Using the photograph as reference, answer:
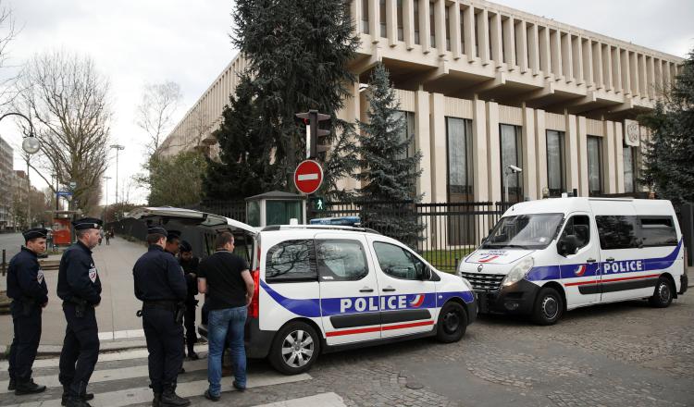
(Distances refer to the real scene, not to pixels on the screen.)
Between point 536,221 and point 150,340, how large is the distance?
7109 millimetres

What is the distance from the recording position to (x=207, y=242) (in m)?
6.93

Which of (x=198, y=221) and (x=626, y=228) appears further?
(x=626, y=228)

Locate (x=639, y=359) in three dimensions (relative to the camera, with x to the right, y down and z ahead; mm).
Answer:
(3732, 1987, 5988)

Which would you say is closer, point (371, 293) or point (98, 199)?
point (371, 293)

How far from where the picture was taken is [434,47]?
31047 mm

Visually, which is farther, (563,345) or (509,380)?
(563,345)

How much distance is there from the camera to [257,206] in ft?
32.1

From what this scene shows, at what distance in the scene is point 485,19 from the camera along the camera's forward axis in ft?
108

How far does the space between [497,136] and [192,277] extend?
29895 mm

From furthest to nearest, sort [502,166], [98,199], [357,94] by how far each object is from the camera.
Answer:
[98,199] → [502,166] → [357,94]

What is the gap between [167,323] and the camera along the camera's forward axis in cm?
459

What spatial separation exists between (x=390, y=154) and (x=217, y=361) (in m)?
17.5

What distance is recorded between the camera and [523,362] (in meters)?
5.93

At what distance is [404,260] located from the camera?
6621mm

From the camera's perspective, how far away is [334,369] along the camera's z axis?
19.0 ft

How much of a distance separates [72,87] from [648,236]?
106 feet

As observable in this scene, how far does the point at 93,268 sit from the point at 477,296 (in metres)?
5.82

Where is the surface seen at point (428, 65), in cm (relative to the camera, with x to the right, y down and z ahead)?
(517, -873, 2964)

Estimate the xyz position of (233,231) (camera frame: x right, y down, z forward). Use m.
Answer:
(-1.42, 0.35, 5.88)

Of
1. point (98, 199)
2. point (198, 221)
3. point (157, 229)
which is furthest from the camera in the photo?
point (98, 199)

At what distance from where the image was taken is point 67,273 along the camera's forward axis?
4574mm

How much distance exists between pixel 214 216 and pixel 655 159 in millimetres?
25020
